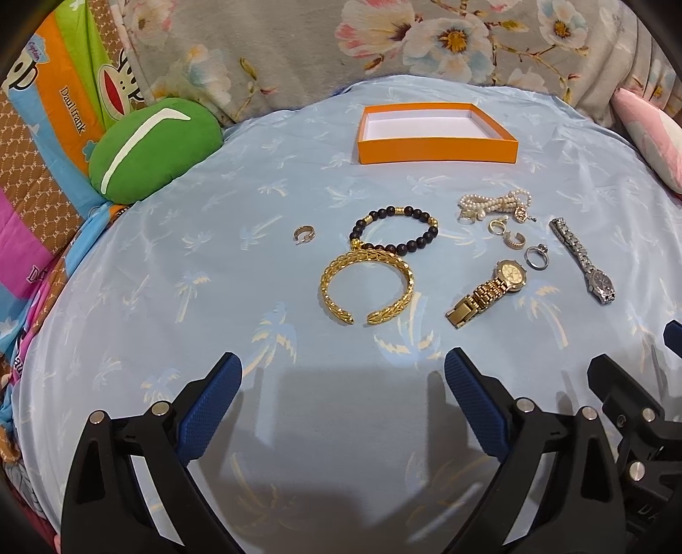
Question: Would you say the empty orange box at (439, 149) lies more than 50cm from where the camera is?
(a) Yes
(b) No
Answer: (b) No

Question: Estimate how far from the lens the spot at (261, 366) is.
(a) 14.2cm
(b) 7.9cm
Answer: (a) 14.2cm

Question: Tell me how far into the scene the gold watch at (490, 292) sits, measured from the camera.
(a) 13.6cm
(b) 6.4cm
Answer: (a) 13.6cm

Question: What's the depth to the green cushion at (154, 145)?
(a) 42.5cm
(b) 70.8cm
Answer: (a) 42.5cm

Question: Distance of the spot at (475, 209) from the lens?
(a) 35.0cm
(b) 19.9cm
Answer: (b) 19.9cm

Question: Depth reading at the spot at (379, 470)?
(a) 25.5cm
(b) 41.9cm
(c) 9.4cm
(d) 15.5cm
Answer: (c) 9.4cm

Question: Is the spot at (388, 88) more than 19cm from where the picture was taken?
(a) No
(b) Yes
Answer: (b) Yes

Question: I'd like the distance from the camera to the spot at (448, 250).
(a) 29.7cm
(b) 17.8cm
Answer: (b) 17.8cm

